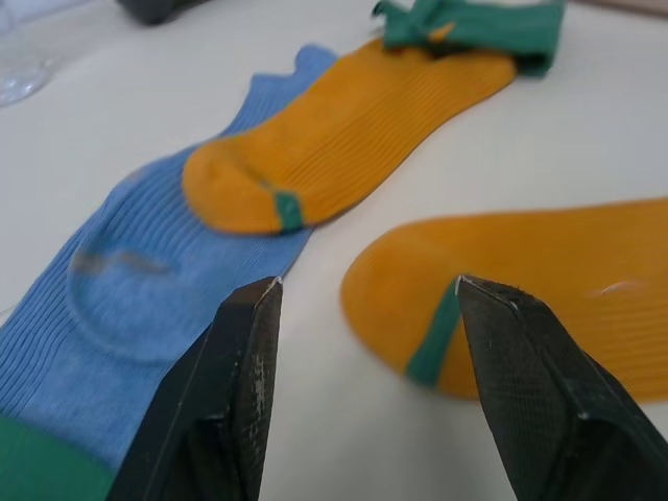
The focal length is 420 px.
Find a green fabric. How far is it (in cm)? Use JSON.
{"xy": [523, 31], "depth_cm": 22.8}
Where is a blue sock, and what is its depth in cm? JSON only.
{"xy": [138, 282], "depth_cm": 14.5}
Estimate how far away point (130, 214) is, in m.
0.171
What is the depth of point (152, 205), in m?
0.174
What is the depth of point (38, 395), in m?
0.127
